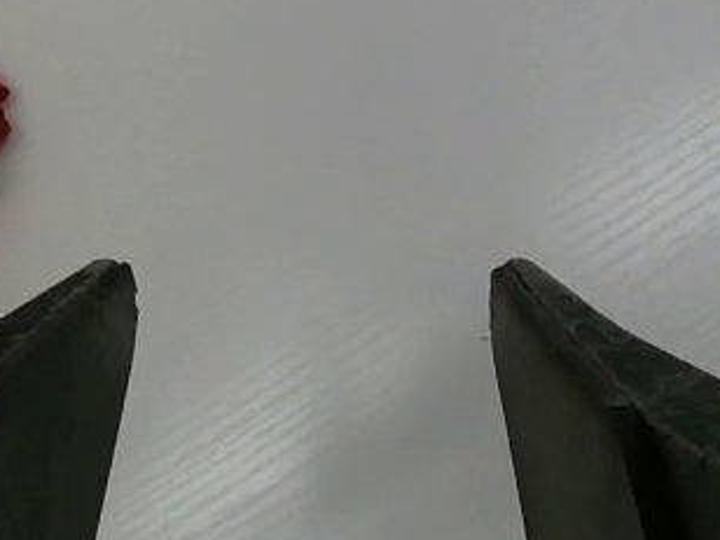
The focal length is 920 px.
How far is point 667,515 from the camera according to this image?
2.72 inches

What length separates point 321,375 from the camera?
324 millimetres

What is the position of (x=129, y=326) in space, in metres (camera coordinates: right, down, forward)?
(-0.037, 0.009, 0.146)

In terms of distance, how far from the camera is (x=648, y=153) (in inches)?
12.84

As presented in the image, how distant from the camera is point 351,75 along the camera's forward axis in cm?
33.8

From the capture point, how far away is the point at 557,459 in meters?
0.10

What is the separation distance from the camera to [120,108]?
1.123ft

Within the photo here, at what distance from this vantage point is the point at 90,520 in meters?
0.13

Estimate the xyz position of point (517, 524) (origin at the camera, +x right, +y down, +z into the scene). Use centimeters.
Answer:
(5.2, 8.3, 31.3)

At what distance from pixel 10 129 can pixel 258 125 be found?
0.09 meters

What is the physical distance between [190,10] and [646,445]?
1.004ft

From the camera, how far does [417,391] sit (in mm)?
321

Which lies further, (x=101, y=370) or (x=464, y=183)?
(x=464, y=183)

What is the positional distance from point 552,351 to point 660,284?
232 mm

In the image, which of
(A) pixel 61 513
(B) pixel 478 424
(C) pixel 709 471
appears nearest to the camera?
(C) pixel 709 471

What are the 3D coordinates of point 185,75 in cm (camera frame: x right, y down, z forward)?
(-6.7, -7.4, 34.2)

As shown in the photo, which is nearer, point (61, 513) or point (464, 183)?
point (61, 513)

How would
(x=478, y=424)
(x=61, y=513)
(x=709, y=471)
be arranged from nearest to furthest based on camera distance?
(x=709, y=471) → (x=61, y=513) → (x=478, y=424)

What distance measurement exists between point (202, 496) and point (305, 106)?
0.469ft

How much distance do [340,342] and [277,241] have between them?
4.3 centimetres

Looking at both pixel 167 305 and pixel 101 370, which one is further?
pixel 167 305

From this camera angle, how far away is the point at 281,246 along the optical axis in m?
0.33

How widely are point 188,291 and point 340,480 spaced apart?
0.278 feet
